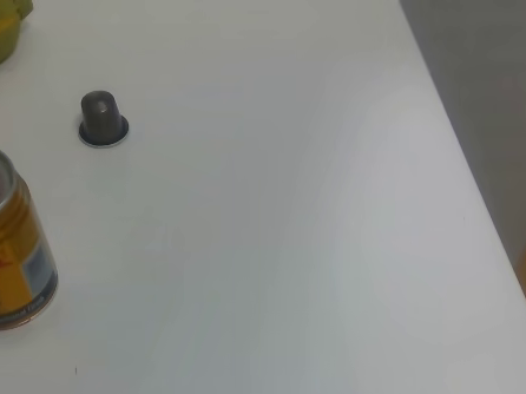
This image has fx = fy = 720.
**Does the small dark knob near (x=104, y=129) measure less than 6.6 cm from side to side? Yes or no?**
Yes

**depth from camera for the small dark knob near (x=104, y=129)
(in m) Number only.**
0.510

